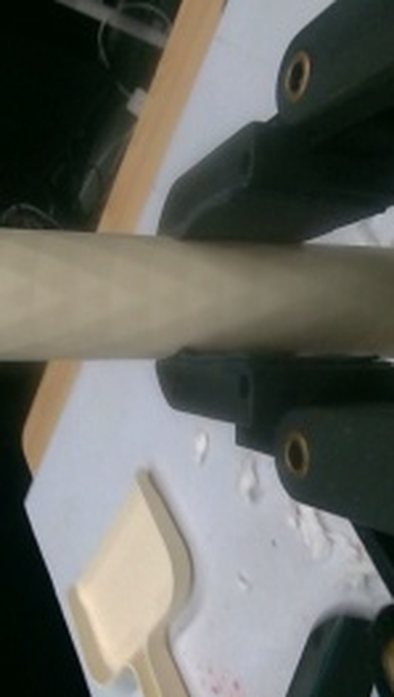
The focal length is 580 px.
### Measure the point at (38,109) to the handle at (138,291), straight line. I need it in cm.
about 182.7 cm

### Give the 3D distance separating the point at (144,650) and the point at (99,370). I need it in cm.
about 23.7 cm

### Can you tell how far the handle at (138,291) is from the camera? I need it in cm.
about 9.1 cm

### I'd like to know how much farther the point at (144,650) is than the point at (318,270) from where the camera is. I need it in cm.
about 31.8 cm

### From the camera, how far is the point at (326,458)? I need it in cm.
about 6.6 cm

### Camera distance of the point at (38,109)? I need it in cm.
about 170.9 cm

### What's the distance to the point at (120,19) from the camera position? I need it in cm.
about 152.0 cm

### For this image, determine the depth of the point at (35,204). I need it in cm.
about 195.6 cm

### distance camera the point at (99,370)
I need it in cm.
about 53.3 cm

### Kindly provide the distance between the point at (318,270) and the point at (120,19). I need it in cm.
about 168.2 cm

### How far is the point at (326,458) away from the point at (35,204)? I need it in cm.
about 203.6 cm

